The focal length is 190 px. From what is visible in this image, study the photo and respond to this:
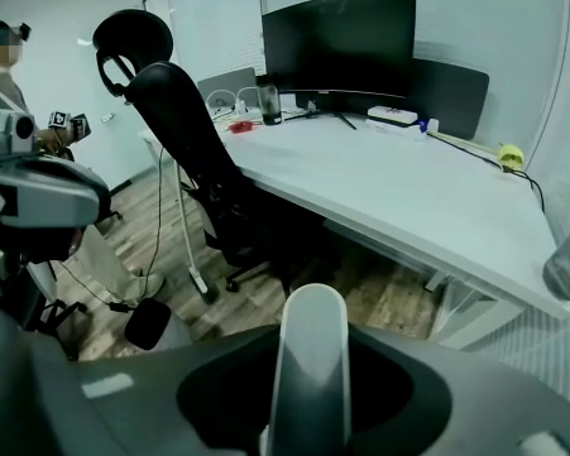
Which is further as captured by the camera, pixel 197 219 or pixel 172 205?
pixel 172 205

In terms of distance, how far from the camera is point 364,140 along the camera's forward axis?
0.515 m

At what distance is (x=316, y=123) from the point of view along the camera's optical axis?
69.6cm

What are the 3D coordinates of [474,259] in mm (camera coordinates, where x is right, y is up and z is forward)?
(262, -45, 189)

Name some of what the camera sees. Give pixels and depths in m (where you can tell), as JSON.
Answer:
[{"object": "bin", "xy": [144, 320], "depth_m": 0.765}, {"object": "black office chair", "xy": [196, 147]}, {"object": "white rounded handle", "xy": [306, 393], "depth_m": 0.072}, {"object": "monitor", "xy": [339, 39]}, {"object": "white desk", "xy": [417, 204], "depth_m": 0.289}]

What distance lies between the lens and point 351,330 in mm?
85

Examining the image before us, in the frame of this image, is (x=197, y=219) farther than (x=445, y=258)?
Yes

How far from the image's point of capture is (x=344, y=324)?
8.6cm

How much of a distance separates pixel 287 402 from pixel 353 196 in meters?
0.317

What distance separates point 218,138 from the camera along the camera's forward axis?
14.24 inches

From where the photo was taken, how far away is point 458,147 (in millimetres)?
452

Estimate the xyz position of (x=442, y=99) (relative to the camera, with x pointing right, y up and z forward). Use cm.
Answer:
(52.6, 45.6, 45.3)

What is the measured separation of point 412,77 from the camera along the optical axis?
0.432 meters

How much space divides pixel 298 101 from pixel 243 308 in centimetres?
113.6

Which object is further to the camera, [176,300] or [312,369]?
[176,300]

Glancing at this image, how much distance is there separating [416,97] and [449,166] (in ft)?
1.151

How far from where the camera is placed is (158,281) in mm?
1214

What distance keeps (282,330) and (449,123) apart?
815 mm
